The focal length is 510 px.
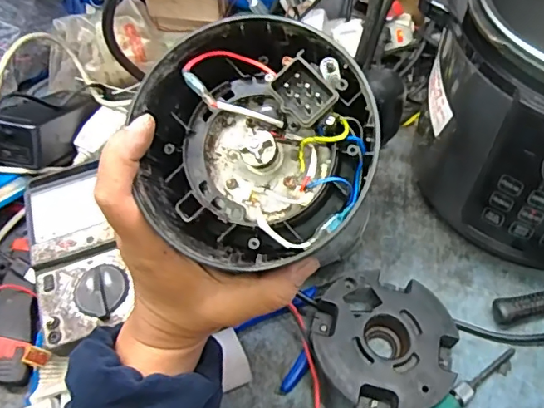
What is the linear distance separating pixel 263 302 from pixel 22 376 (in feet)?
0.938

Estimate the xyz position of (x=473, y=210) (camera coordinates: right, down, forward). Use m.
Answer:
(0.193, 0.006, 0.479)

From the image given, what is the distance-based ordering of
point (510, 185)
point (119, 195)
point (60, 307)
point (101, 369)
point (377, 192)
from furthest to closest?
1. point (377, 192)
2. point (60, 307)
3. point (510, 185)
4. point (101, 369)
5. point (119, 195)

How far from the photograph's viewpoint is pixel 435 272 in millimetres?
528

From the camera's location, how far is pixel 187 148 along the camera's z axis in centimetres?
30.8

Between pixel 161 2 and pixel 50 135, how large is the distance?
26.3 cm

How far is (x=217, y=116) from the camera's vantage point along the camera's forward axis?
1.039ft

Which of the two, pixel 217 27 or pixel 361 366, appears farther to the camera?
pixel 361 366

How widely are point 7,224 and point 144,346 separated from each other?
0.972 feet

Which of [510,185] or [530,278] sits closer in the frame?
[510,185]

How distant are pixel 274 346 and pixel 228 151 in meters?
0.233

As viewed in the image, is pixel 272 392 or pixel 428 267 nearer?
pixel 272 392

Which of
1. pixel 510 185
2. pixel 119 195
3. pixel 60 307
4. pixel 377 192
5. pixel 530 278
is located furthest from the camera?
pixel 377 192

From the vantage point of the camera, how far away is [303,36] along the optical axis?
0.938 ft

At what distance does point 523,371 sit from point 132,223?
0.382 m

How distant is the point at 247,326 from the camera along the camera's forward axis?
497mm

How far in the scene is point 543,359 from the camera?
467 millimetres

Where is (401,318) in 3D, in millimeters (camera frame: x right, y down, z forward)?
(119, 104, 465)

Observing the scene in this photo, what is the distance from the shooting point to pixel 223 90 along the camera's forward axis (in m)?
0.312

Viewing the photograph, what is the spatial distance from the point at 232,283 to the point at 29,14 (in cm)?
54.3

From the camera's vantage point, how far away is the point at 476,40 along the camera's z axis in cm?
41.6

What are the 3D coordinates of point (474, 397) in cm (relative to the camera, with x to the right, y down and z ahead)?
(17.9, 17.0, 44.8)

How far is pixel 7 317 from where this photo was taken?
0.497 m
